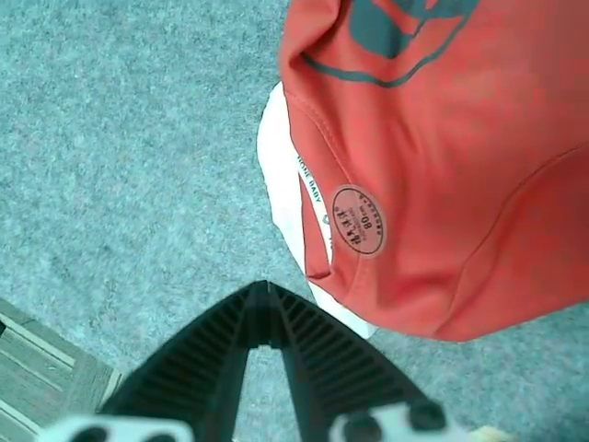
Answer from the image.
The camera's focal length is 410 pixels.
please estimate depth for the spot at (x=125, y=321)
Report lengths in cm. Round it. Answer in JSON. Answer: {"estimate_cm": 30}
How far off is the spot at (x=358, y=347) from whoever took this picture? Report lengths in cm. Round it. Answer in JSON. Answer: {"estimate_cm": 10}
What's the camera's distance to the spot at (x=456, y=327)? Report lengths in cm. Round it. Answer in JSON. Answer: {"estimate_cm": 22}
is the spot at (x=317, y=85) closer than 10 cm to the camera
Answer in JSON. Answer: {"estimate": false}
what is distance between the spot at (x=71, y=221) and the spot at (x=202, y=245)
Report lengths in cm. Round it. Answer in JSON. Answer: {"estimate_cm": 11}
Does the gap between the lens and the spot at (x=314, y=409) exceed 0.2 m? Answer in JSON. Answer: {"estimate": false}
